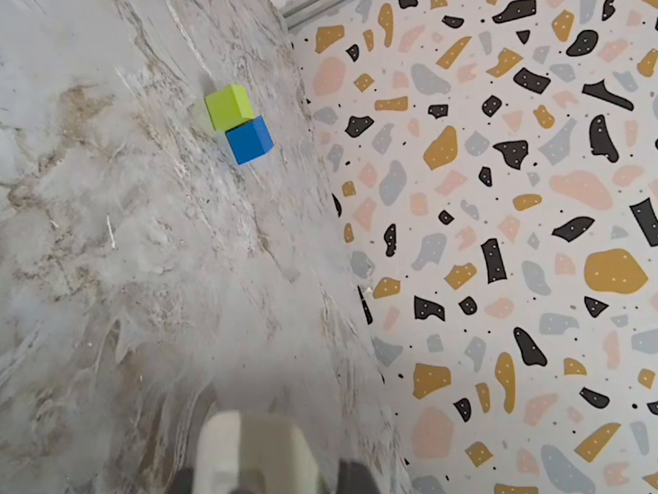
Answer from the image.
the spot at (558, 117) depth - 78.9 cm
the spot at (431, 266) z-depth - 81.9 cm
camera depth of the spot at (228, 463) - 8.3 cm
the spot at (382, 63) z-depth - 86.3 cm
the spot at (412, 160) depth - 83.8 cm
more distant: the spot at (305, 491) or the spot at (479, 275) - the spot at (479, 275)
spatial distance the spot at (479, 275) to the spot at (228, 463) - 74.8 cm
